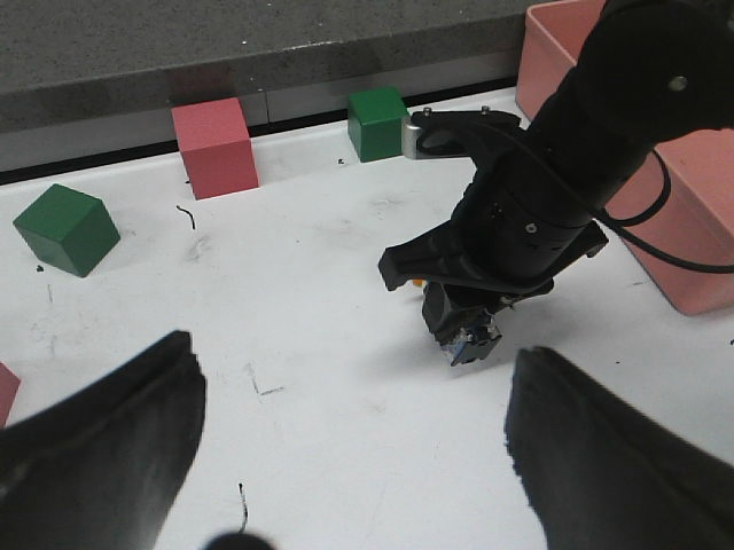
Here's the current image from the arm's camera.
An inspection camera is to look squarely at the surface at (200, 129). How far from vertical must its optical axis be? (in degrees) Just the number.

1

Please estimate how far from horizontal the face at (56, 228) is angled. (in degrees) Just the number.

3

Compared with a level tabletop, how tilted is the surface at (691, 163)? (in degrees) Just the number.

1

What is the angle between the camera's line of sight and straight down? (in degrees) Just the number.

36

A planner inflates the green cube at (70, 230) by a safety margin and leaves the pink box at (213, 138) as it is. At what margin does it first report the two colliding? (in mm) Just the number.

71

